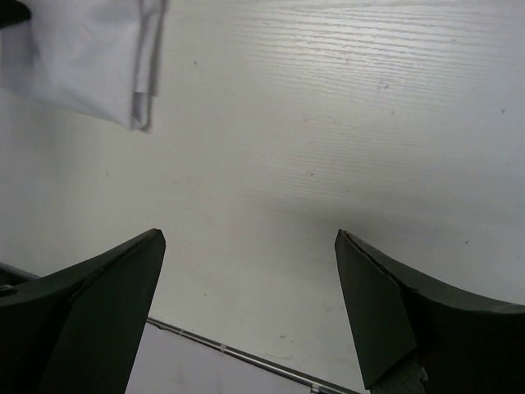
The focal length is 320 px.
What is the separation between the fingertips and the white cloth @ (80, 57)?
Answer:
14.2 inches in a straight line.
